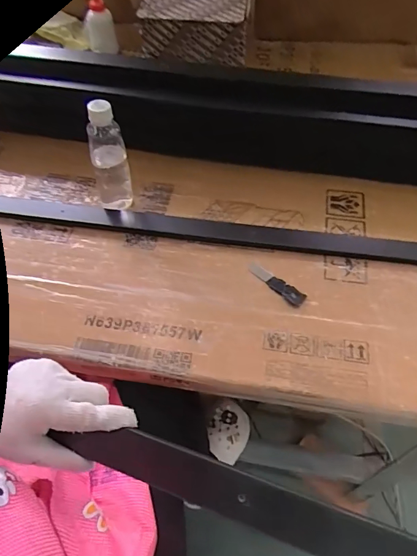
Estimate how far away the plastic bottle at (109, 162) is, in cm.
64.9
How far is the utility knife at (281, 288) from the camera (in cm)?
64.1
